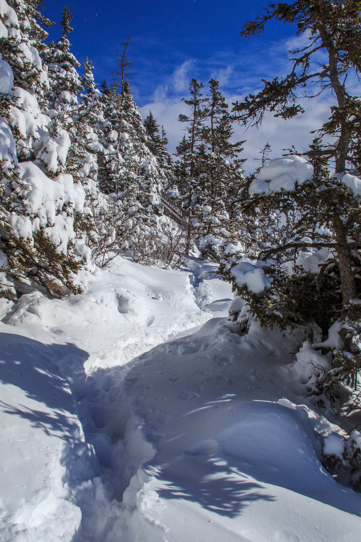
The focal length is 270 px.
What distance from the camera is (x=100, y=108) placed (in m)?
20.8

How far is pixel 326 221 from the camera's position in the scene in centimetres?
419

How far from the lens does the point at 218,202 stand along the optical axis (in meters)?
19.9

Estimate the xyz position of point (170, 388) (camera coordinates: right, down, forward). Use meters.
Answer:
(-0.18, 1.99, 4.72)

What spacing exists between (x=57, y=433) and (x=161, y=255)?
14305 millimetres

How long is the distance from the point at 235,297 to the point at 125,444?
4274 mm

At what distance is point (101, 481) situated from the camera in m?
3.29

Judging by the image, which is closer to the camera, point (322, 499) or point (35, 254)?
point (322, 499)

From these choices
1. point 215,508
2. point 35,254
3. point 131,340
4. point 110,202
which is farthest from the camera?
point 110,202

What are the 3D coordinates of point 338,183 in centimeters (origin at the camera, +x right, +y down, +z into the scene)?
(218, -122, 378)

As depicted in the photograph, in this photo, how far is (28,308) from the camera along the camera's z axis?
6105 millimetres

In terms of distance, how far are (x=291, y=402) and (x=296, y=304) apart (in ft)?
5.54

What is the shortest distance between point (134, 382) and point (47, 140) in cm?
579

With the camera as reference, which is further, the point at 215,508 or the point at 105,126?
the point at 105,126

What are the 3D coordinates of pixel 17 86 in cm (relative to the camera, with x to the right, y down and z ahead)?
(-394, -445, 631)

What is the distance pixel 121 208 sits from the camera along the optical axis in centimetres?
1473

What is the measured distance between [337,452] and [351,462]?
0.16 m

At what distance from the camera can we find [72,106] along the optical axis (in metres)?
15.2

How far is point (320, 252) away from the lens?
5.95 metres

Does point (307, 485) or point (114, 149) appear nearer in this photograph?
point (307, 485)

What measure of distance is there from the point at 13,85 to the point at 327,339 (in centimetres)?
831

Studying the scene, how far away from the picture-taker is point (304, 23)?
488cm

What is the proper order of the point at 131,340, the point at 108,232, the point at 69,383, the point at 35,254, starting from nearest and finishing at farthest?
the point at 69,383, the point at 35,254, the point at 131,340, the point at 108,232
